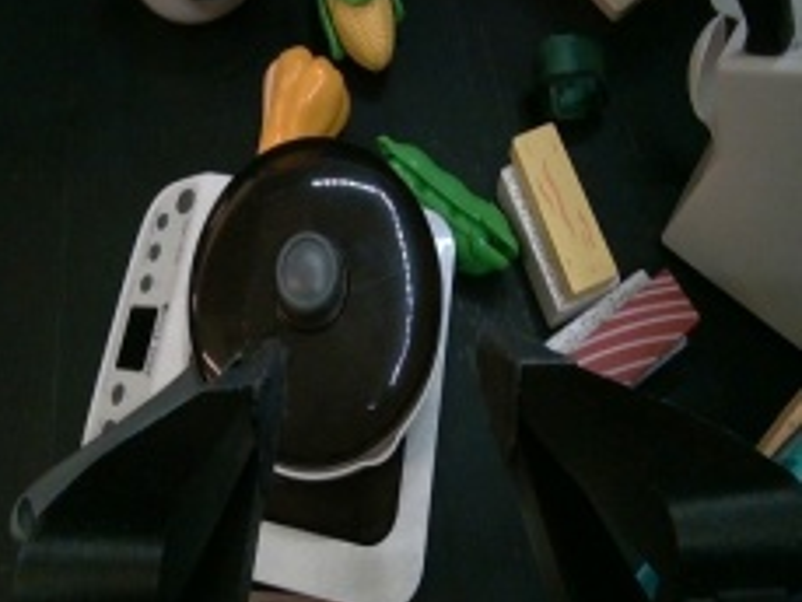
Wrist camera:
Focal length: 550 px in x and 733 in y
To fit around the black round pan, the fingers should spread 11 centimeters.
